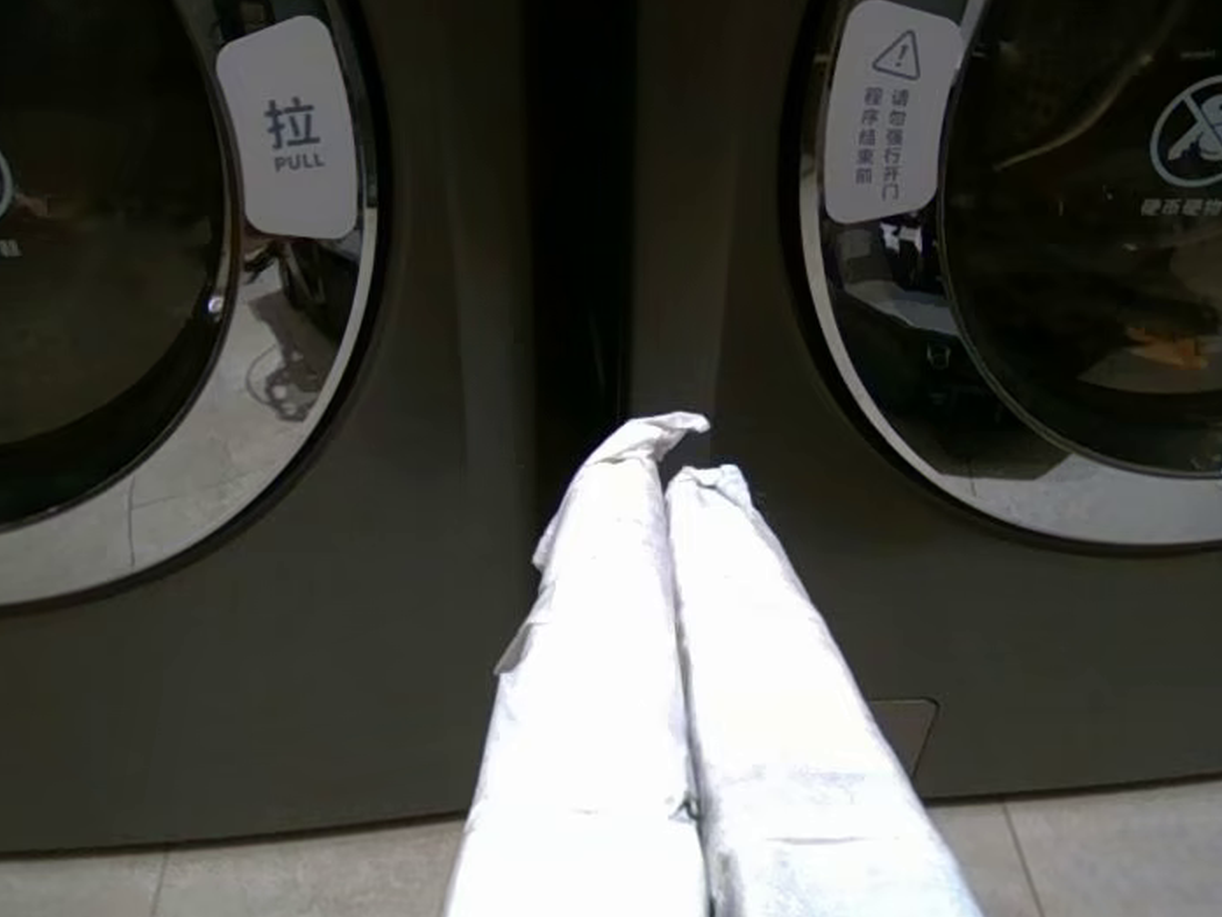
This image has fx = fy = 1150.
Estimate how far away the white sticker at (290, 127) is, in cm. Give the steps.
Physical size ≈ 9.7 cm
Edges: (270, 27), (312, 237)
Size in the image = √((312 − 270)² + (237 − 27)²) = 214 px
Distance from the camera = focal length × physical size / size in the image = 1150 × 9.7 / 214 = 52.1 cm
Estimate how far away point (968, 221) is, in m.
0.565
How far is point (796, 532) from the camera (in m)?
0.707
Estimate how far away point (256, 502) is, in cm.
68.0
